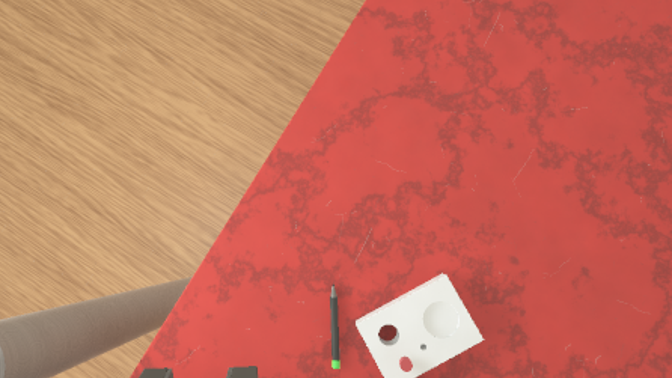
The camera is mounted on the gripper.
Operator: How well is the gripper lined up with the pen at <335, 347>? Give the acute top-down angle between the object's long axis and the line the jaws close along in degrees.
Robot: About 89°
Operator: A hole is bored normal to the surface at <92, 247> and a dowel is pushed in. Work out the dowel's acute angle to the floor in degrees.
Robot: About 90°
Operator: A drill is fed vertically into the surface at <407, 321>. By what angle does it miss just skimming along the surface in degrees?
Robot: About 90°
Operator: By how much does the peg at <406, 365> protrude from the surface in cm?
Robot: About 1cm
